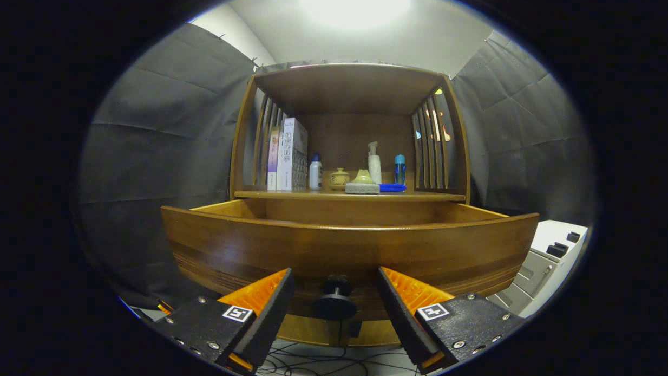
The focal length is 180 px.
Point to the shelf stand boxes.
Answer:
(291, 154)

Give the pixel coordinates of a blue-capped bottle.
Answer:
(399,168)

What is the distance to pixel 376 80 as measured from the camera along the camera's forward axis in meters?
0.421

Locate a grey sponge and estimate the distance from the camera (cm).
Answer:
(361, 188), 34.9 cm

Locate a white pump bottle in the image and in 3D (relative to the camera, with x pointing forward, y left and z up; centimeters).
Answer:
(374, 163), at (59.1, -13.8, 9.7)

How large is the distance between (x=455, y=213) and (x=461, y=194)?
0.053m

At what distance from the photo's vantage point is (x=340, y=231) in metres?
0.147

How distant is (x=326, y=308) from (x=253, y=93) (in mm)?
537

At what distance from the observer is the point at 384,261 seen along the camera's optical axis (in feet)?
0.477

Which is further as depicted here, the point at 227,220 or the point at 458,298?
the point at 227,220

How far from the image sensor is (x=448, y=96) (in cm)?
32.1

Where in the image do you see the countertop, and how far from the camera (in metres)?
[443,196], 0.324 metres

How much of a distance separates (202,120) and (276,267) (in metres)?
1.052

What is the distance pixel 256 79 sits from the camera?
38.3cm

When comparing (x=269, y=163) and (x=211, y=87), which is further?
(x=211, y=87)

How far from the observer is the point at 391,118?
2.215ft

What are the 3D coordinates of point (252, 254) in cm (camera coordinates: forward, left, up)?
(15.6, 8.4, -7.7)

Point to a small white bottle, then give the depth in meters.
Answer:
(315, 173), 0.558 meters

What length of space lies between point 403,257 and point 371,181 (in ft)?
0.763

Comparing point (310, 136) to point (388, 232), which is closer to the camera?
point (388, 232)

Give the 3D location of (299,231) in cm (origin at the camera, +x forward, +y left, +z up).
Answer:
(15.0, 3.0, -4.3)

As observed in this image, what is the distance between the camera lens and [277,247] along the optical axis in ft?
0.501

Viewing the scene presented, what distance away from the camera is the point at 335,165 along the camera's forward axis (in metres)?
0.689
